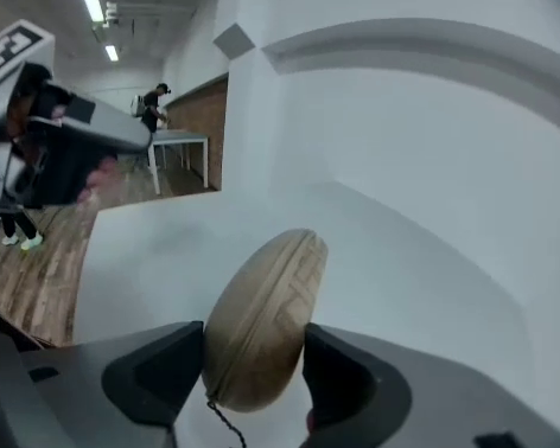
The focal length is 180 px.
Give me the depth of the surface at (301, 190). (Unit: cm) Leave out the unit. 71.6
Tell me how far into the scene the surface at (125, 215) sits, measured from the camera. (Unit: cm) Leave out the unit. 34.6
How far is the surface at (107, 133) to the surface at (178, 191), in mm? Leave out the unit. 2608
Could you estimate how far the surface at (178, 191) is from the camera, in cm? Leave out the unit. 229.9
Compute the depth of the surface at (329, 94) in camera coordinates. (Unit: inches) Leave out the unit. 33.0
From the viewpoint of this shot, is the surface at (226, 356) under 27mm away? no
